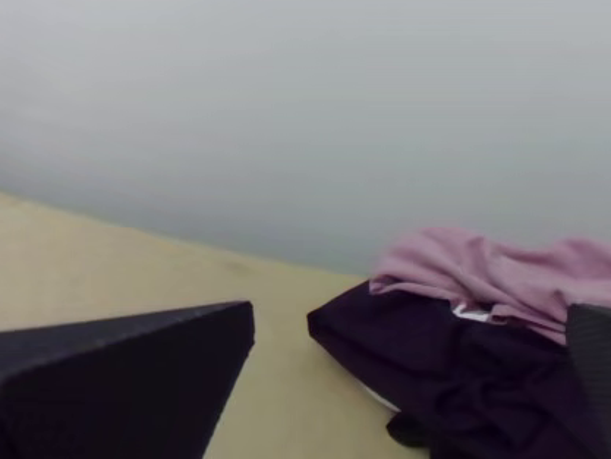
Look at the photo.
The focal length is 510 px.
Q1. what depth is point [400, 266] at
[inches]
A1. Roughly 14.4 inches from the viewpoint.

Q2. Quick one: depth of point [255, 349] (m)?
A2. Approximately 0.385 meters.

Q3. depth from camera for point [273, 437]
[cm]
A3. 29.3 centimeters from the camera.

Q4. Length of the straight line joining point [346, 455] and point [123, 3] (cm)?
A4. Approximately 54.6 centimeters.

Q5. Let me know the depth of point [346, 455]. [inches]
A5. Depth: 11.3 inches.

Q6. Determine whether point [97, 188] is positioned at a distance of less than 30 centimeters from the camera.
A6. no

